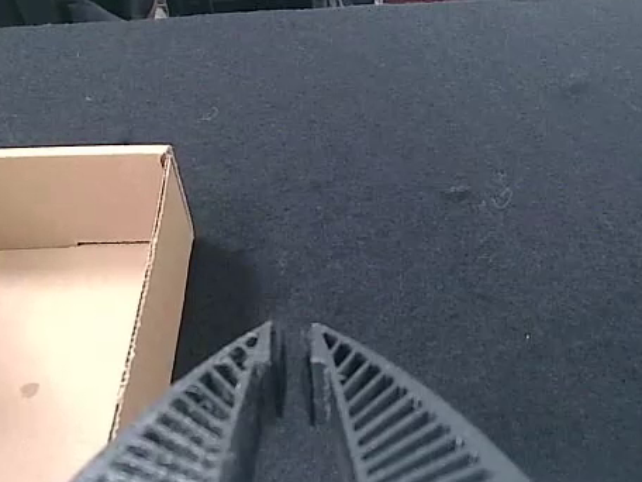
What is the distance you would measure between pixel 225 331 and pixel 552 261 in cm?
12.8

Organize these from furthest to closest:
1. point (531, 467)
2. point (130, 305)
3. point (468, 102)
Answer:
point (468, 102), point (130, 305), point (531, 467)

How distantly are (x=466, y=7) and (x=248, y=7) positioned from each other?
2.250 feet

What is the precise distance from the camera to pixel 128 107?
31.6 centimetres

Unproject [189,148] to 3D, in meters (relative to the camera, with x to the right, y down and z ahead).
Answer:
(-0.061, -0.042, 0.296)

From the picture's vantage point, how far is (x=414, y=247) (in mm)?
254

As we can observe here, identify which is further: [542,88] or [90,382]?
[542,88]

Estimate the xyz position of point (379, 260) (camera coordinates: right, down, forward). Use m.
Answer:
(0.023, 0.008, 0.251)

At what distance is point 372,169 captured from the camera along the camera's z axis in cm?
28.2

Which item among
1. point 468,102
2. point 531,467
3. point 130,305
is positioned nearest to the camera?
point 531,467

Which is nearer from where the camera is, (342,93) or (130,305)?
(130,305)

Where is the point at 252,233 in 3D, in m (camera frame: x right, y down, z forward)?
(-0.028, -0.003, 0.263)

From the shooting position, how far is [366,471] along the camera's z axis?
0.094 m

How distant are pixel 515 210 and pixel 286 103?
0.401 feet

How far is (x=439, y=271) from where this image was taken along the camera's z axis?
0.246 meters

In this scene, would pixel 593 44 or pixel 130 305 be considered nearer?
pixel 130 305

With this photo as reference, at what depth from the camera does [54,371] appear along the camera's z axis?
0.228 m

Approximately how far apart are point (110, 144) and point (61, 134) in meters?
0.026

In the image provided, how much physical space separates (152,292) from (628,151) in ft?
0.696

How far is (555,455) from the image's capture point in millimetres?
200

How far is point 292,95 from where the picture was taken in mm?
317

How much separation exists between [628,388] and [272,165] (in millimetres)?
167

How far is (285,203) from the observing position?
27.2 centimetres
